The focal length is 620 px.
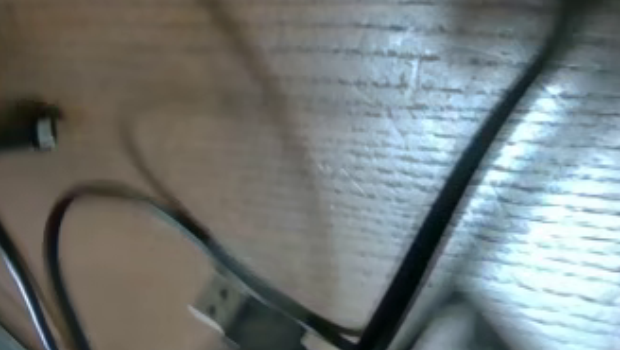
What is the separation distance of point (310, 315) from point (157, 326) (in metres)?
0.068

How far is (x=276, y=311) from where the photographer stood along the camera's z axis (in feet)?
0.610

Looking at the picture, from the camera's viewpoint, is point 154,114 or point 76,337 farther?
point 76,337

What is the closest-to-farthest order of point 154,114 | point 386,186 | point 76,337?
1. point 386,186
2. point 154,114
3. point 76,337

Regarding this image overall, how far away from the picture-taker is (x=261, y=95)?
142 mm

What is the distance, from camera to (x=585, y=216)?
0.123 metres

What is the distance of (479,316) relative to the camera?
5.96 inches

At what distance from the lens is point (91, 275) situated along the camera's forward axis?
221 millimetres

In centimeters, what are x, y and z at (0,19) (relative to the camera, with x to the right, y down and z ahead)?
(-8.2, -4.1, 16.7)

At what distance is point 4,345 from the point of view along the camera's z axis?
0.289 meters

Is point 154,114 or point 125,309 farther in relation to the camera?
point 125,309

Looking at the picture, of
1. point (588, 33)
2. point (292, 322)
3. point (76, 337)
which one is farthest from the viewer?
point (76, 337)

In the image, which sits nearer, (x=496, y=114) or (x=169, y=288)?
(x=496, y=114)

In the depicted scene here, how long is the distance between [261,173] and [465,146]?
0.178 feet

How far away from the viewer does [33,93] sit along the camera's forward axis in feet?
0.586

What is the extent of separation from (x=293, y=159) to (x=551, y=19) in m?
0.069

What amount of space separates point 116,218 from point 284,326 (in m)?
0.062

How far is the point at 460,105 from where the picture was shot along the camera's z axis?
12.1cm

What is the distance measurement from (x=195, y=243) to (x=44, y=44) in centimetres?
6.8

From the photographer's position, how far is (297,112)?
0.140 meters

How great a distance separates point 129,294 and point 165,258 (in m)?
0.031

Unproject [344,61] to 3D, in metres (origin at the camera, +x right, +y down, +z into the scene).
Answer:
(0.008, -0.024, 0.127)

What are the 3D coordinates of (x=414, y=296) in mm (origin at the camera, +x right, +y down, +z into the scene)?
(27, 31, 157)
